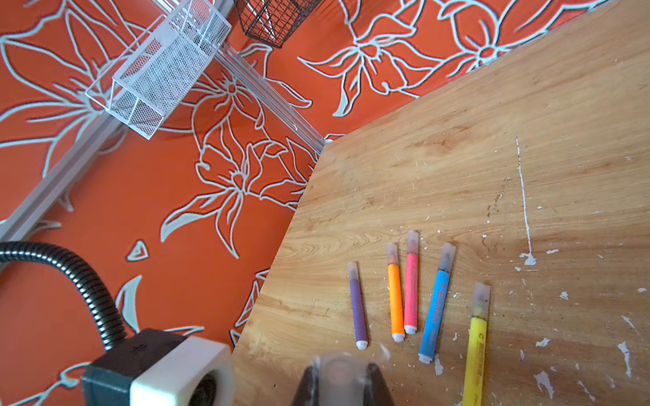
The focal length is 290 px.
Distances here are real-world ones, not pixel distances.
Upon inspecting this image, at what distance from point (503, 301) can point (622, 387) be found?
0.100 metres

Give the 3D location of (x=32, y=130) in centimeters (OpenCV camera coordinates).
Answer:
(-50.7, -11.7, 53.8)

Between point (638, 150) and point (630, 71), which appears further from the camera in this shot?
point (630, 71)

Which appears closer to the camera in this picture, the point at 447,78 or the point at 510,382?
the point at 510,382

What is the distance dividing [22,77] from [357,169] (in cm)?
62.5

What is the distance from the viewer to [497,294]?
0.944ft

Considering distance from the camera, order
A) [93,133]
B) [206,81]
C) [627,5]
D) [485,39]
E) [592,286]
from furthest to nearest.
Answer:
[206,81] > [93,133] > [485,39] > [627,5] > [592,286]

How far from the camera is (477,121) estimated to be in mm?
447

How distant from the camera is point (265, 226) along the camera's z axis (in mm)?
776

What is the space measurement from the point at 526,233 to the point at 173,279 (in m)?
0.646

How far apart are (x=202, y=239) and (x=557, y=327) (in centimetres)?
65.6

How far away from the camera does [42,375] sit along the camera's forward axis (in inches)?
19.46

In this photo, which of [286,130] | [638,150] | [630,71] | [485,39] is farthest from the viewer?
[286,130]

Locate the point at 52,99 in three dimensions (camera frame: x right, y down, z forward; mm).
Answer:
(-493, -175, 561)

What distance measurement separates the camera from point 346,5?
0.569m

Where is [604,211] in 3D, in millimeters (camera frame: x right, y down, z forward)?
(264, 8, 255)

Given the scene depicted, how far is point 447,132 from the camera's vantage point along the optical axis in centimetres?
48.6

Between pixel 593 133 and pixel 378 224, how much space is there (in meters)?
0.297

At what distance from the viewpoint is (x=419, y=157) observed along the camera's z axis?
0.507m

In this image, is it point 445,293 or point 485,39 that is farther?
point 485,39

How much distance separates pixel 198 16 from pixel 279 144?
1.061 ft

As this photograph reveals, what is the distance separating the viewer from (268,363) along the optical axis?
51.4 cm

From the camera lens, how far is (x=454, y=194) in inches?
15.87
